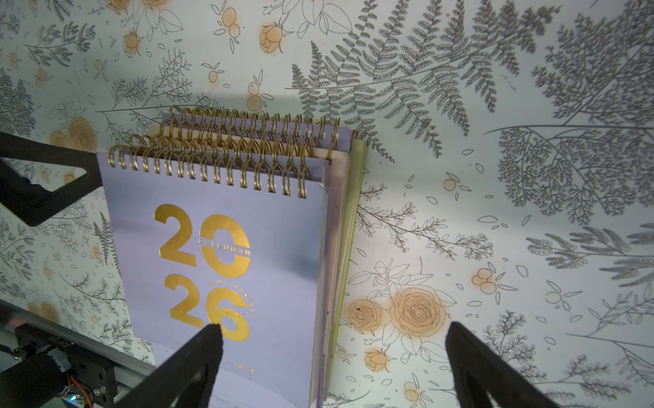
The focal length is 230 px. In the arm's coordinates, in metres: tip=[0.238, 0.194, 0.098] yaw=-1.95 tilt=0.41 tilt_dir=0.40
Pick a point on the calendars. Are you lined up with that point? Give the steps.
Calendars: at (218, 264)
Going straight down, the gripper lands at: (364, 254)
Gap right in the image ≈ -0.080 m
Gap up in the image ≈ 0.009 m, after correcting for the viewing angle (in raw pixels, the point is below the landing spot)
Image right, in the arm's axes = (cos(yaw), sin(yaw)) = (cos(-1.95), sin(-1.95)) = (-0.370, -0.929)
Image up, in the arm's axes = (-sin(yaw), cos(yaw)) = (0.929, -0.370)
Move = gap right · image right + gap up · image up = -0.080 · (-0.370, -0.929) + 0.009 · (0.929, -0.370) = (0.038, 0.071) m
New position = tip + move = (0.238, 0.194) + (0.038, 0.071) = (0.276, 0.265) m
Distance to move = √(0.038² + 0.071²) = 0.081 m
Lined up (within 0.02 m)? 0.081 ≥ 0.02, so no
